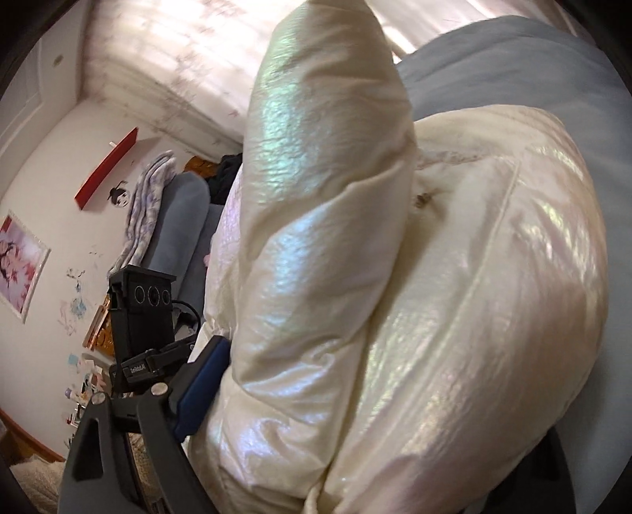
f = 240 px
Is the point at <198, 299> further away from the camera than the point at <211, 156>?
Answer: No.
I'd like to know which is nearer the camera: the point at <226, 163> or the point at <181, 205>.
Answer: The point at <181, 205>.
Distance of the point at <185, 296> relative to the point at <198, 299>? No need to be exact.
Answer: 6 cm.
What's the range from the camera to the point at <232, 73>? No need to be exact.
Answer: 90 cm.
